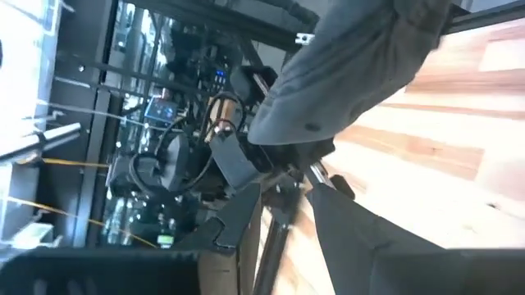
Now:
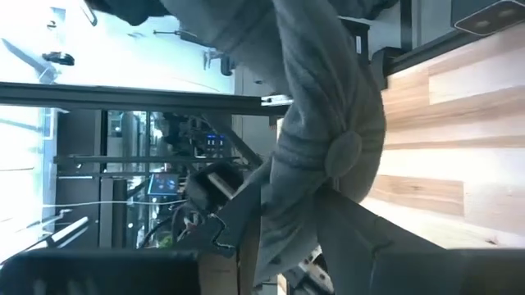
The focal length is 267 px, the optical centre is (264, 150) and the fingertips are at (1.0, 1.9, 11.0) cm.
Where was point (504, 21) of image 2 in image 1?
out of view
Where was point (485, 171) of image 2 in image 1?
[513, 143]
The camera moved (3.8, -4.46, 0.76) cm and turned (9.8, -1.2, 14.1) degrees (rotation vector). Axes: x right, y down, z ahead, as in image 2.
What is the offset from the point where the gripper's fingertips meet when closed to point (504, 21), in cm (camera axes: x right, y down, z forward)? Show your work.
Match in image 1: out of view, so can't triangulate
Depth by eye ≈ 22.4 cm
Right of the camera ≈ 20.5 cm
Down from the camera ≈ -10.9 cm
Offset = (right, down, depth) − fingertips = (20.5, -10.9, 22.4) − (1.0, 1.9, 11.0) = (19.5, -12.8, 11.4) cm
Between the fingers? no
